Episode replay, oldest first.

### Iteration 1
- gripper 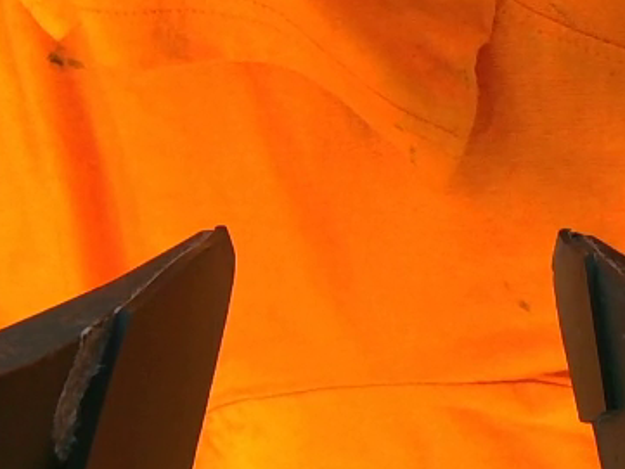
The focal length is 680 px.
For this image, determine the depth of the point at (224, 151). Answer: ~205 mm

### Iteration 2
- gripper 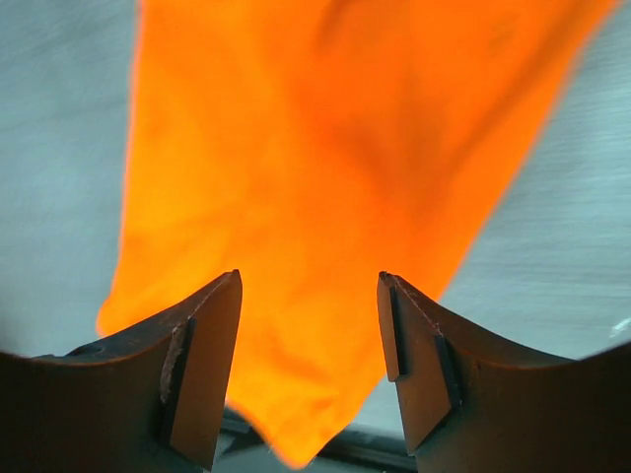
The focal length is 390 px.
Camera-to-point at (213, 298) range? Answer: ~113 mm
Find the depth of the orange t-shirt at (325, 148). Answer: ~186 mm
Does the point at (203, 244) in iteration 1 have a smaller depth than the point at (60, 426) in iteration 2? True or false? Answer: false
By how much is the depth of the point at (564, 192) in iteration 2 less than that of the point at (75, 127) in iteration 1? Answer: 58 mm
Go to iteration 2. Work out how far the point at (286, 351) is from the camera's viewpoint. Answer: ~250 mm
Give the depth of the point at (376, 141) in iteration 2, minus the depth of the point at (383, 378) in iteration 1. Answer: -38 mm
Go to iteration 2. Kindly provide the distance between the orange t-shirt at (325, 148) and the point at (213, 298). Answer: ~101 mm
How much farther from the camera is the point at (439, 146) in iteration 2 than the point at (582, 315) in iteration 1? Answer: 36 mm
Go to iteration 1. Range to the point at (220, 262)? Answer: ~148 mm
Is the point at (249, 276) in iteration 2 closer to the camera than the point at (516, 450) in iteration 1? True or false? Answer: false
